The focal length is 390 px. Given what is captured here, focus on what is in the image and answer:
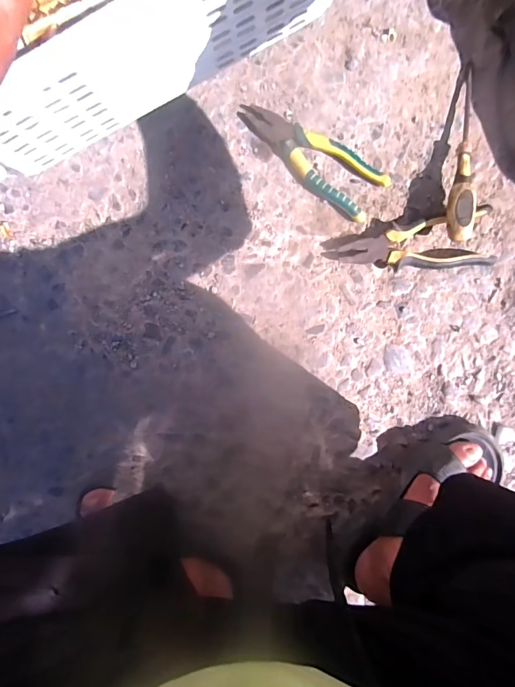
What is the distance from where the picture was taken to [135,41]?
327mm

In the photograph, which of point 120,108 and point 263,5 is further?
point 120,108

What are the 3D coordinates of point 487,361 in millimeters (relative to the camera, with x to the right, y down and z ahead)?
(318, 24, 539)

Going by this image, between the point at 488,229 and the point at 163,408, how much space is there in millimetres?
508

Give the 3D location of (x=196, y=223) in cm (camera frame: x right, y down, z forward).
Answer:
(-8.3, -16.3, 52.9)

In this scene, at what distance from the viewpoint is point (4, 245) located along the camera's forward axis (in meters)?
0.557

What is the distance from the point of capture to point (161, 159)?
518mm

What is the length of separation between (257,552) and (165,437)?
0.225m

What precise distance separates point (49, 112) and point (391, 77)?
0.400 meters

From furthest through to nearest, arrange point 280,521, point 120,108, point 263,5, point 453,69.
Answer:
point 280,521 → point 453,69 → point 120,108 → point 263,5

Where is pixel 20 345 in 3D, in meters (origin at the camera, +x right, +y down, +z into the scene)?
(-0.349, 0.004, 0.573)

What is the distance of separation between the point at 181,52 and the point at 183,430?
0.453 meters

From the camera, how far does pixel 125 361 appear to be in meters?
0.568

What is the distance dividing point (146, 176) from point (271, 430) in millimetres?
393

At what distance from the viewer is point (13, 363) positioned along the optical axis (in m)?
0.575

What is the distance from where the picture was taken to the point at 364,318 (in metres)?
0.534

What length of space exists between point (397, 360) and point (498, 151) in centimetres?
29.6

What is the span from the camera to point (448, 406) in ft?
1.813

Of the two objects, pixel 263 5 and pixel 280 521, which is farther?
pixel 280 521

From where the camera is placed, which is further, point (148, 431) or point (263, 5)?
point (148, 431)

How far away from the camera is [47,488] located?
601 millimetres

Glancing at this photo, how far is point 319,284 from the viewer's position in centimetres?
53.0

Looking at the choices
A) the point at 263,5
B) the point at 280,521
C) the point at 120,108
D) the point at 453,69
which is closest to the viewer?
the point at 263,5
